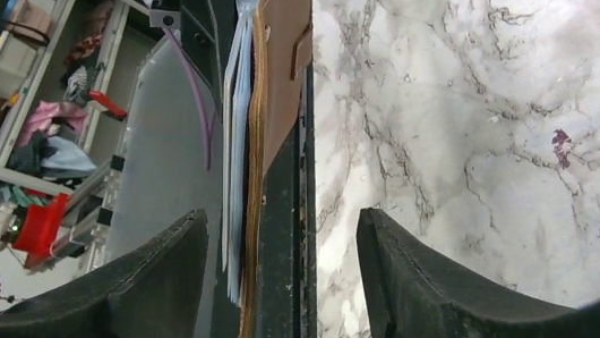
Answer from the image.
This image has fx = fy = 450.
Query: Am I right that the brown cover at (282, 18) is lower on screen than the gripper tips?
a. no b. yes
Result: a
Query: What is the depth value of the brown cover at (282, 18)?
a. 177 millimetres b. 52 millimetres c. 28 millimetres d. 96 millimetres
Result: a
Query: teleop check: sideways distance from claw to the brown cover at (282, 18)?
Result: 2 millimetres to the left
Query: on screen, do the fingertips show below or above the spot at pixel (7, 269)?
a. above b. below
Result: a
